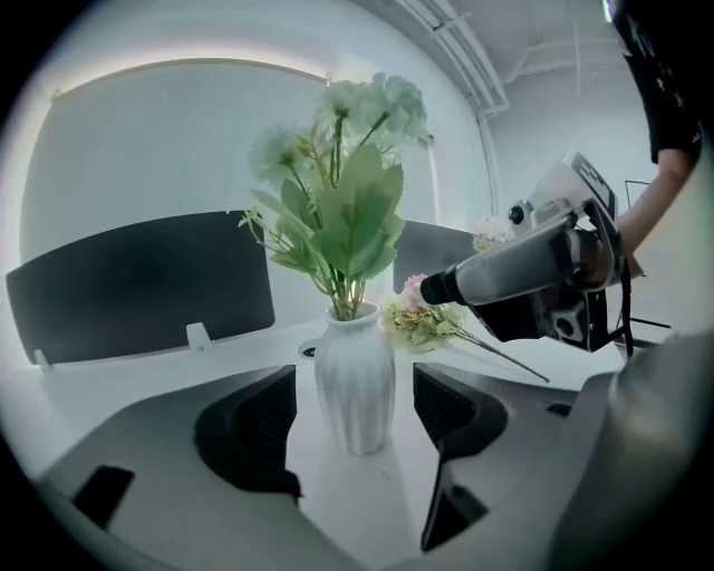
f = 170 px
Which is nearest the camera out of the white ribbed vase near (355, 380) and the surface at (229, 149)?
white ribbed vase near (355, 380)
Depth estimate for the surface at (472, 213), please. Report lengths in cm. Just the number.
101.6
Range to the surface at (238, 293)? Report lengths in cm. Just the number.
27.9
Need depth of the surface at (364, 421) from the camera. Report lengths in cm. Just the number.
9.5
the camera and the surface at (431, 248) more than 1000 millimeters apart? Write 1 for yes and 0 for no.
0
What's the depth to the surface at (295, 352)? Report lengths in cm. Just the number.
26.7
